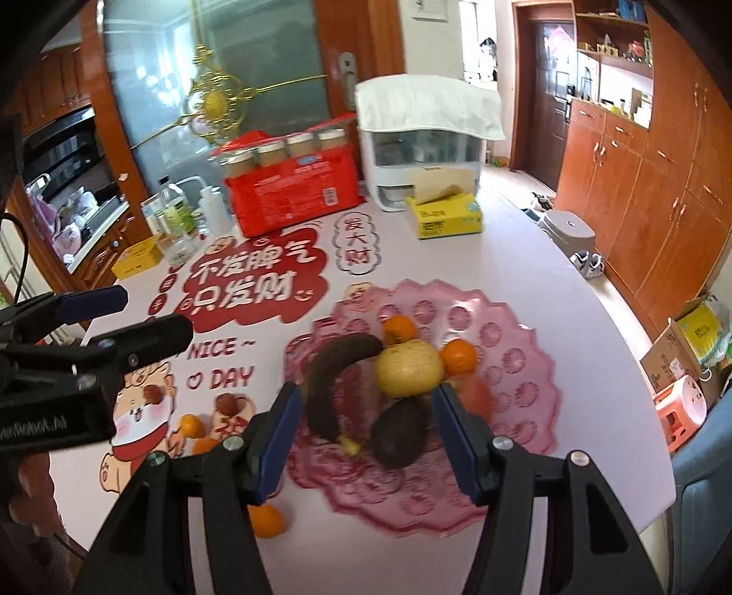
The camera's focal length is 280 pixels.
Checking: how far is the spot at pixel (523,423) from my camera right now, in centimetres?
23.0 cm
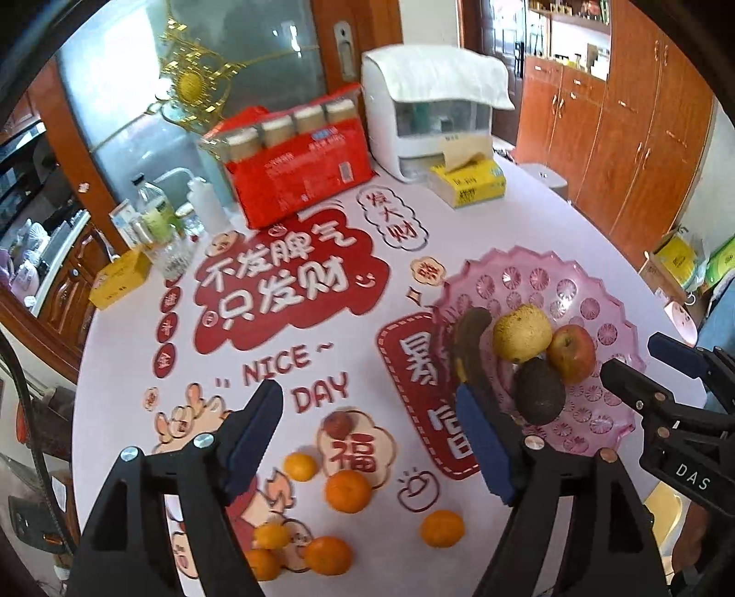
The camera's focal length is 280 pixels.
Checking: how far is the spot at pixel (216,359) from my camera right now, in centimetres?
35.7 cm
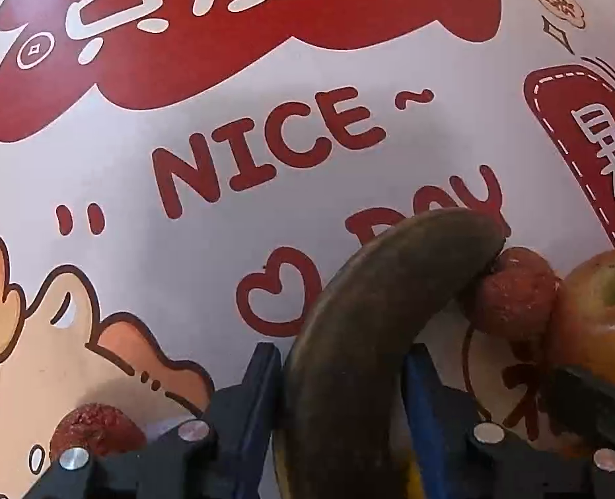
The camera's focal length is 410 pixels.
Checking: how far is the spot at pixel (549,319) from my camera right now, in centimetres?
11.6 cm
